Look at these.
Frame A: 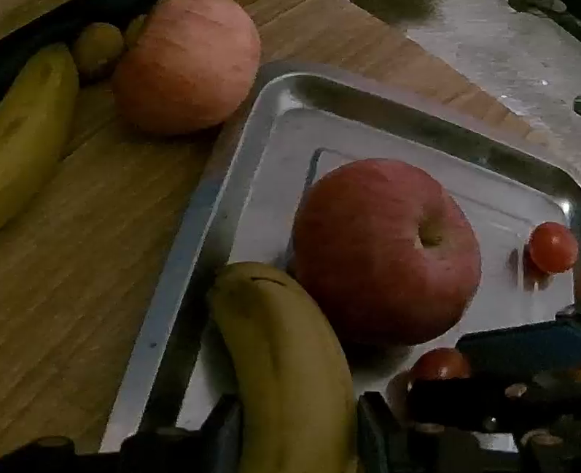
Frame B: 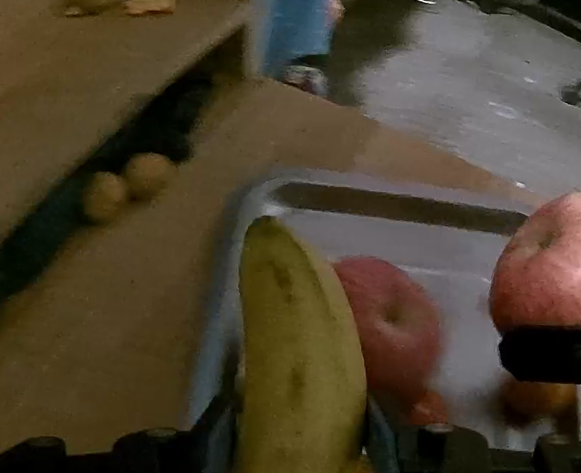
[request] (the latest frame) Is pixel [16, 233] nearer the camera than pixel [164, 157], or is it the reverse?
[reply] pixel [16, 233]
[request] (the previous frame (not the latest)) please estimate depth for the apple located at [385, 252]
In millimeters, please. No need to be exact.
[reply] ~169 millimeters
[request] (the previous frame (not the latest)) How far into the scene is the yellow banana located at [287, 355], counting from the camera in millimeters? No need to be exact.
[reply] ~149 millimeters
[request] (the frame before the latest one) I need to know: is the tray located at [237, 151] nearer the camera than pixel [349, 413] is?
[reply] no
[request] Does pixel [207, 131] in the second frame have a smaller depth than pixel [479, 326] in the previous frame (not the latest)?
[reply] no
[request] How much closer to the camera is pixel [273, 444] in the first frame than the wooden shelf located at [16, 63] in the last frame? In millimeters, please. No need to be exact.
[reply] 154 millimeters
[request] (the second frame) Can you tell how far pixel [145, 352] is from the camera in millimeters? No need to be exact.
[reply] ~262 millimeters
